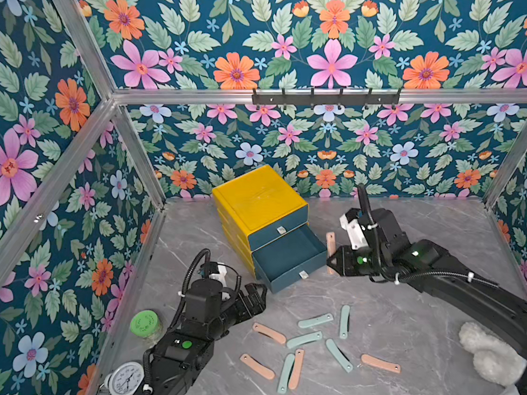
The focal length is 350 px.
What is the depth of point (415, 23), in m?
0.816
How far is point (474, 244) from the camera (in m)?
1.094
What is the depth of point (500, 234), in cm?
119.1
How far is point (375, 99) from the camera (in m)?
0.933
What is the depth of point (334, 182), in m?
1.212
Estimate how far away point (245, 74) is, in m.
0.915
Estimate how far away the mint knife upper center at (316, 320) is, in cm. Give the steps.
Edges: (299, 324), (333, 316)
Actual size ≈ 9.6 cm
Size in the image = sqrt((333 - 299)^2 + (324 - 316)^2) = 35 px
Depth = focal length * actual size / size in the image = 350 * 9.6 / 35 = 96.0 cm
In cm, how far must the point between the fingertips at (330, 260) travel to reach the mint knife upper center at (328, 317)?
20.7
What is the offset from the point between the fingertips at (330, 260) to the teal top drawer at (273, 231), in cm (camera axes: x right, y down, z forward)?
-14.1, -6.9, 7.0
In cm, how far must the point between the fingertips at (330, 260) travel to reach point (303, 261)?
9.6
